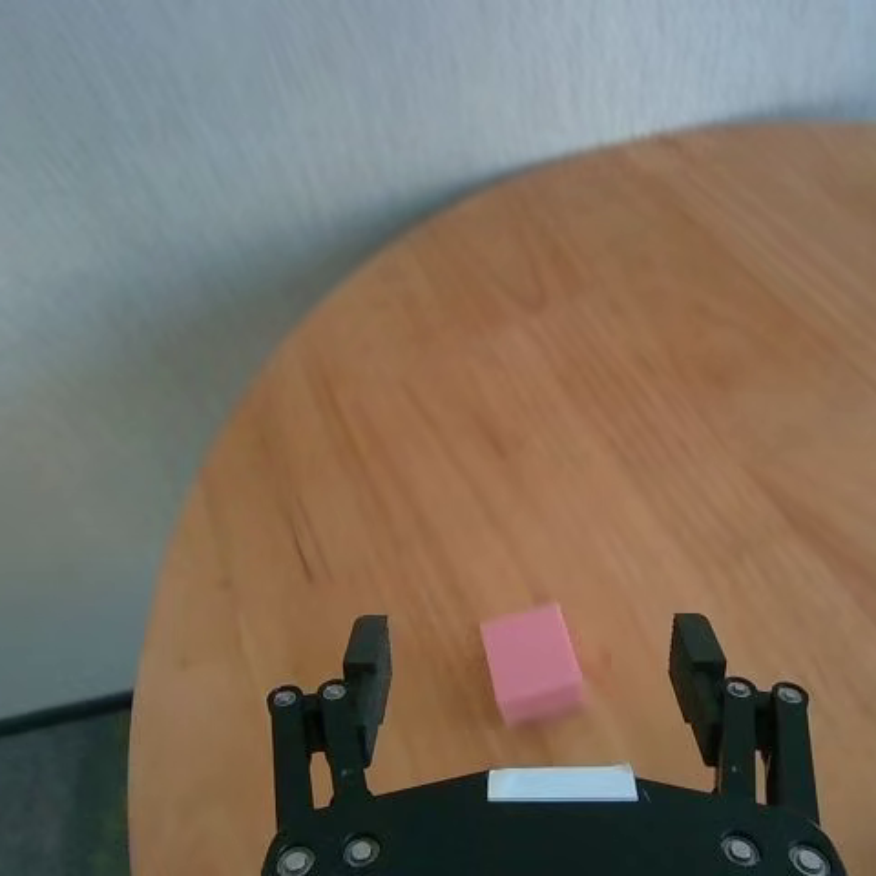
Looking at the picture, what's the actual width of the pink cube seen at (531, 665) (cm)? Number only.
3.1
